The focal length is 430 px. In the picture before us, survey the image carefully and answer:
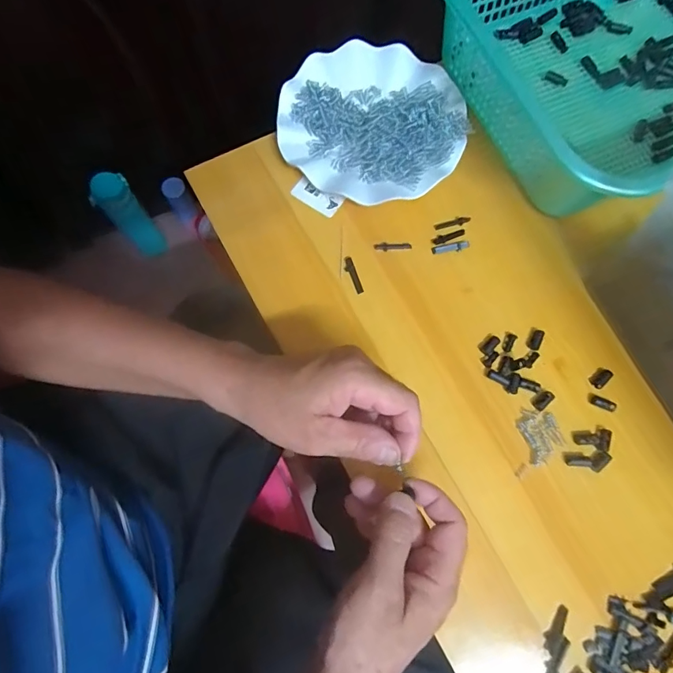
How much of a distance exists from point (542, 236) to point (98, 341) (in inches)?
16.00

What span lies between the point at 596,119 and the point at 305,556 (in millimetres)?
558

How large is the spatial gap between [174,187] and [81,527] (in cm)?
68.3

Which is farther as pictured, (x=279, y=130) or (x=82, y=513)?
(x=279, y=130)

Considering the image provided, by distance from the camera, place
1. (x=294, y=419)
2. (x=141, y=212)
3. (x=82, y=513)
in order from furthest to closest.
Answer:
1. (x=141, y=212)
2. (x=82, y=513)
3. (x=294, y=419)

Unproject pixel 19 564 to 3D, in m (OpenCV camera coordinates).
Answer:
(-0.188, 0.136, 0.257)

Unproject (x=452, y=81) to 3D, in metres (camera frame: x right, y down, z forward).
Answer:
(0.120, -0.262, 0.445)

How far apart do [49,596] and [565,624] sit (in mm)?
372

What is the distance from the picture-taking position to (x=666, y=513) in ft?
1.18

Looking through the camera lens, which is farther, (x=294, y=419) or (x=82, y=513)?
(x=82, y=513)

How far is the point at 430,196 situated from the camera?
41.4 centimetres

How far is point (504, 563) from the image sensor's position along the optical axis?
0.35 metres

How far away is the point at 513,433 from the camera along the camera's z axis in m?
0.38

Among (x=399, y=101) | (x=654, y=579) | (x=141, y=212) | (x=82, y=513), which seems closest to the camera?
(x=82, y=513)

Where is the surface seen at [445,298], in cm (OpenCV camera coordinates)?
(10.3, -3.6, 40.7)

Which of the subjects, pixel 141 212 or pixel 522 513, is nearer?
pixel 522 513

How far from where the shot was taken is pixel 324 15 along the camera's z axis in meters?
0.67

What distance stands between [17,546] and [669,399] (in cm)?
52.8

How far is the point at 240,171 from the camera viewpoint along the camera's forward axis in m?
0.43

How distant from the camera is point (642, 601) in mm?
344

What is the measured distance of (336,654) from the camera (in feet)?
0.81

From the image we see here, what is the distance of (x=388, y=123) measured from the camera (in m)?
0.43

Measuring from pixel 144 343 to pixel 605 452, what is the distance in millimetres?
384
